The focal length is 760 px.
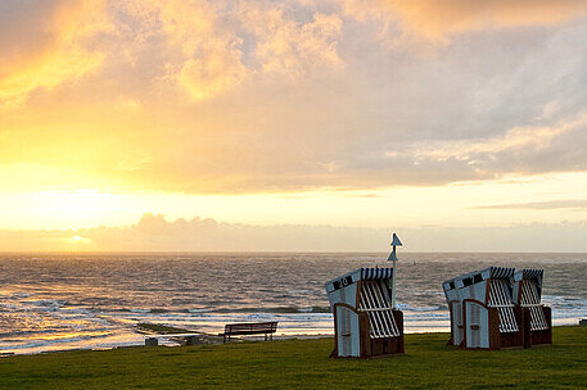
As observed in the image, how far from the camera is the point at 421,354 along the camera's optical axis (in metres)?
19.0

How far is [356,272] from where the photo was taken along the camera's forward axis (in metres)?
19.4

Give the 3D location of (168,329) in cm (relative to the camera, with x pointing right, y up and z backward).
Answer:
(-731, -790, -4342)

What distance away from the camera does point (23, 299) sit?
75.9 metres

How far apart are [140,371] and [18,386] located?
10.2 ft

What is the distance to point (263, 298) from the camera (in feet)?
259

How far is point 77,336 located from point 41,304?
97.3 ft

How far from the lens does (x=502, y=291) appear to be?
21.3m

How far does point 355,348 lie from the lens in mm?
18383

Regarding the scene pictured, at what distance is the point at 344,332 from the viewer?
18.5m

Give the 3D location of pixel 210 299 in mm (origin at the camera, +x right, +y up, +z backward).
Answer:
(-8628, -10815, -76701)

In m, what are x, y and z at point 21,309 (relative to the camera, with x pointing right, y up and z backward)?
(-23.39, -9.93, -62.28)

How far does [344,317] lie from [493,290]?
4.79 metres

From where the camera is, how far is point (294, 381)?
1432cm

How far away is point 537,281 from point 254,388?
1155 centimetres

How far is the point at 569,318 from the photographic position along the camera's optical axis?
49.0 metres
